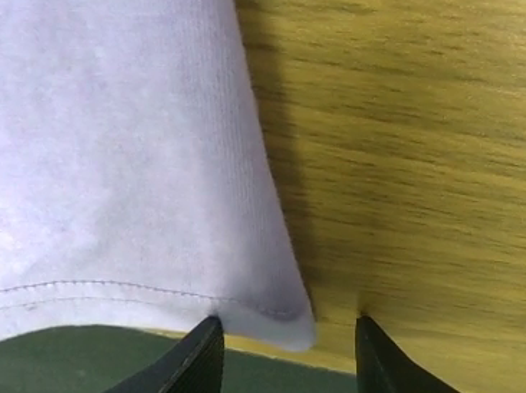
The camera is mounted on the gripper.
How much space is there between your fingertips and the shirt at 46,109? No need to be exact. 3 in
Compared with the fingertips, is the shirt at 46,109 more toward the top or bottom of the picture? top
